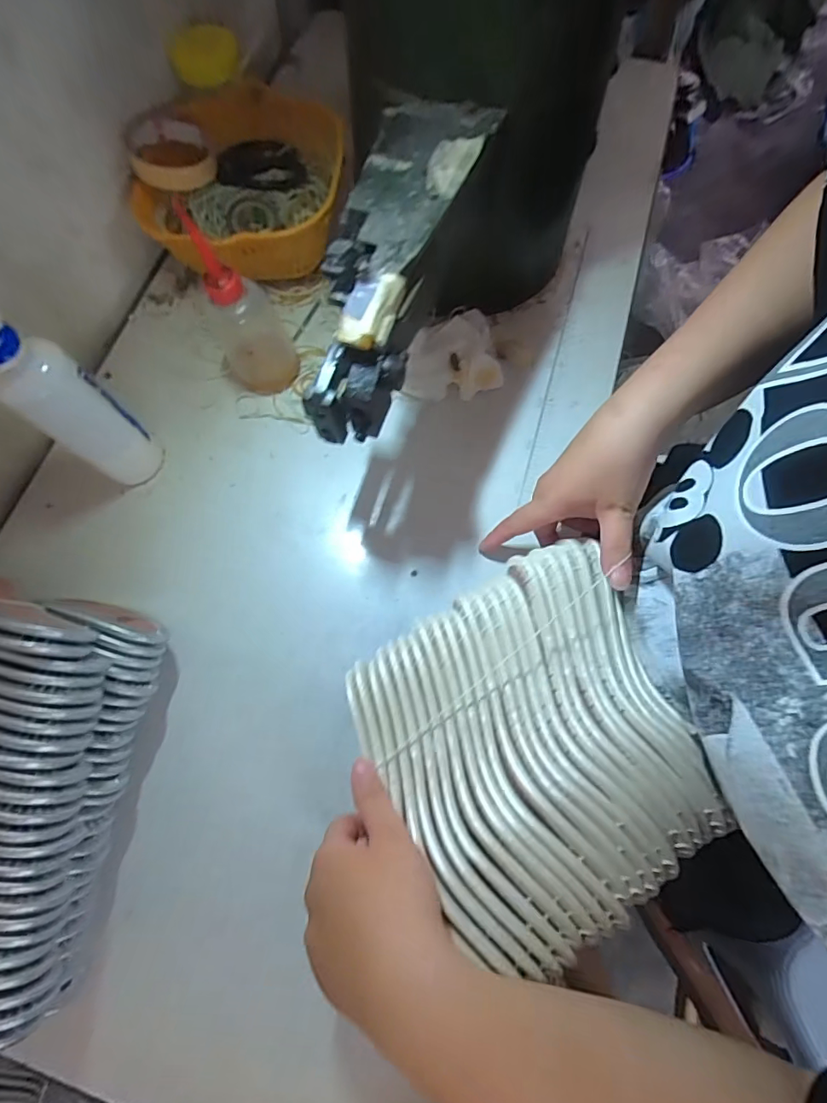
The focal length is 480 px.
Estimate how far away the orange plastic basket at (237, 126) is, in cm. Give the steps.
Endpoints: (129, 181), (342, 181)
Actual size ≈ 23.0 cm
Apparent size = 342 − 129 = 213 px
Distance = focal length × actual size ÷ apparent size = 480 × 23.0 ÷ 213 = 51.8 cm
